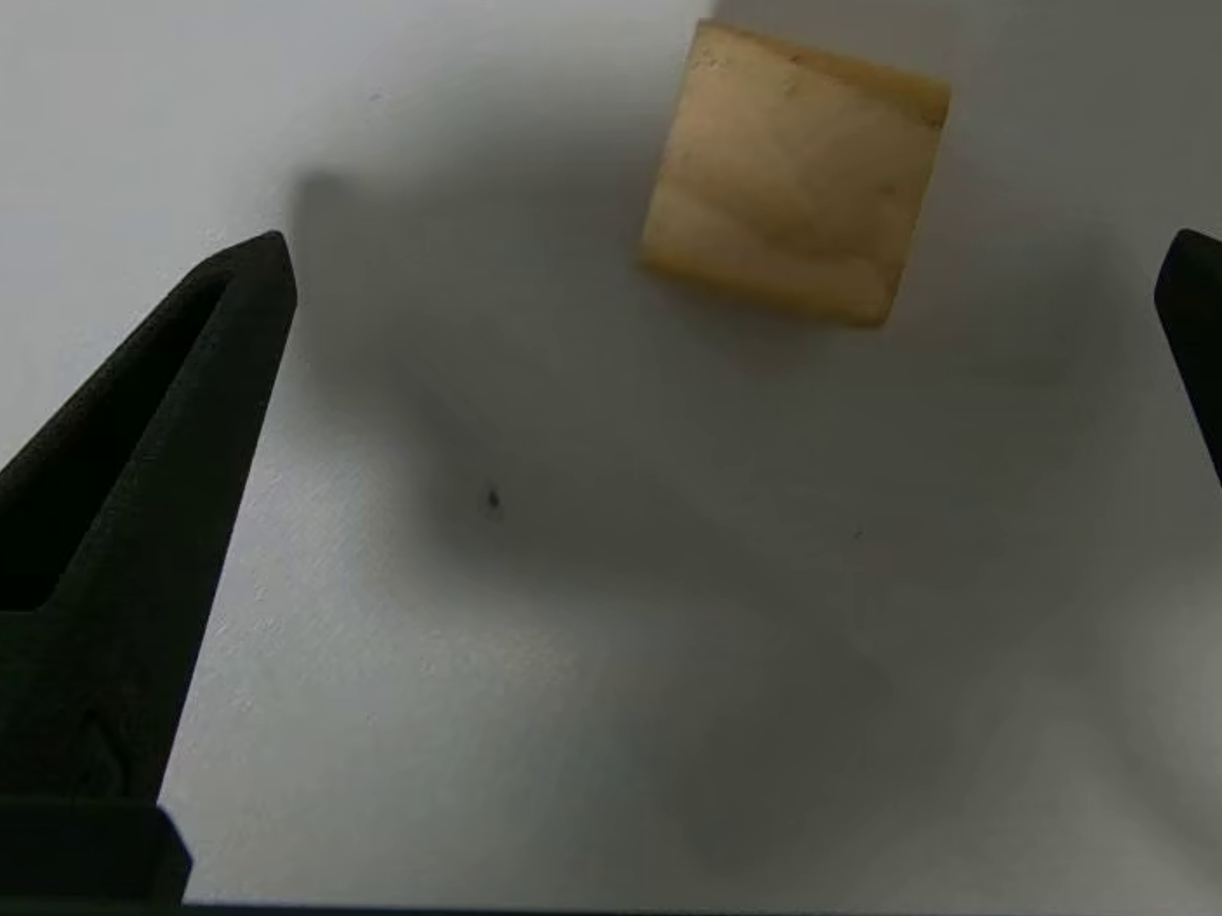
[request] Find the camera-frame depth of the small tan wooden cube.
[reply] About 10.9 centimeters.
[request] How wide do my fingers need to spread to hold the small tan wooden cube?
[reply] I'd say 2.5 centimeters.
